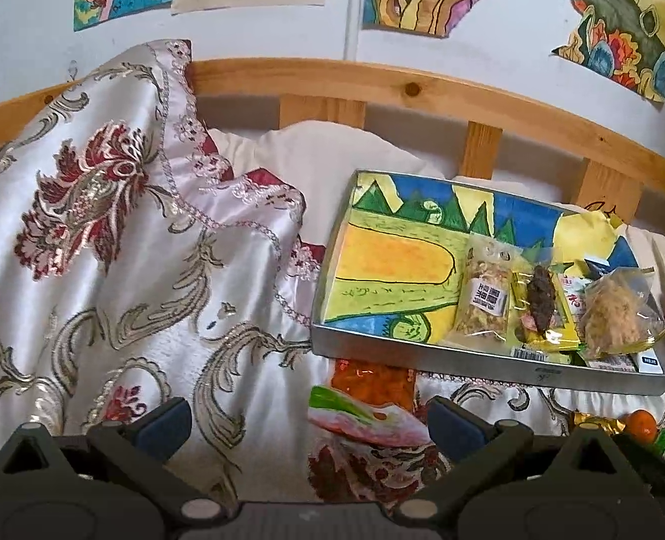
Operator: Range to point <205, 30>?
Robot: Depth: 48.4 centimetres.
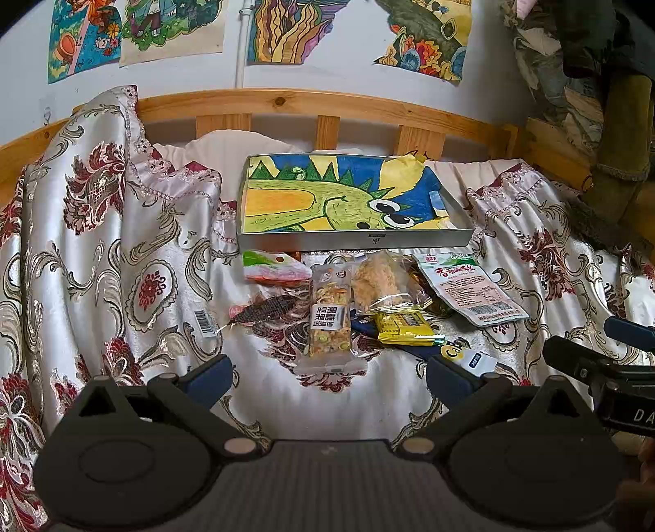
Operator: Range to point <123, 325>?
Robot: Depth: 19.8 centimetres.
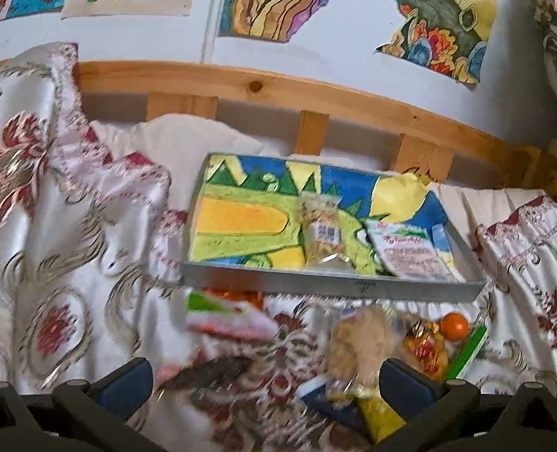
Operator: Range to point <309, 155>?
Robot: Depth: 60.6 centimetres.
